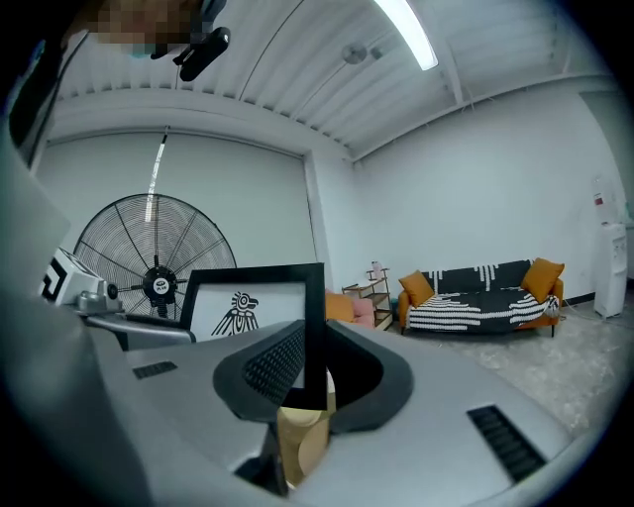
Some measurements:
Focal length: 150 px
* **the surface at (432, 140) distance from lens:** 1520 mm
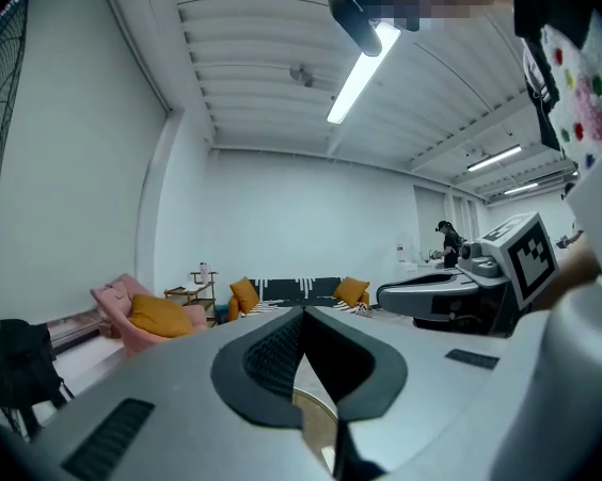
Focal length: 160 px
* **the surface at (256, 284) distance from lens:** 2269 mm
